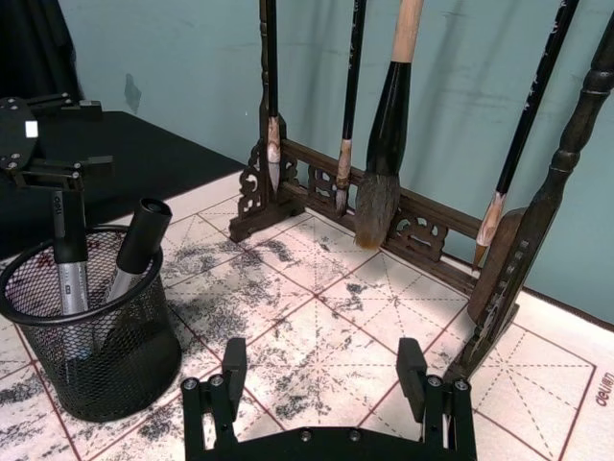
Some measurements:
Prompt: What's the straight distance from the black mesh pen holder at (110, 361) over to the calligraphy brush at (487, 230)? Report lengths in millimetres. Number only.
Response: 242

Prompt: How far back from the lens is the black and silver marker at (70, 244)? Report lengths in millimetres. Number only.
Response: 239

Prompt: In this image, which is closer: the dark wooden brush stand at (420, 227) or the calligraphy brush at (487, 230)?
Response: calligraphy brush

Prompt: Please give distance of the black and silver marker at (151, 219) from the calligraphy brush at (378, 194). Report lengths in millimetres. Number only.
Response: 154

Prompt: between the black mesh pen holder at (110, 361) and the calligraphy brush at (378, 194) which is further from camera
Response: calligraphy brush

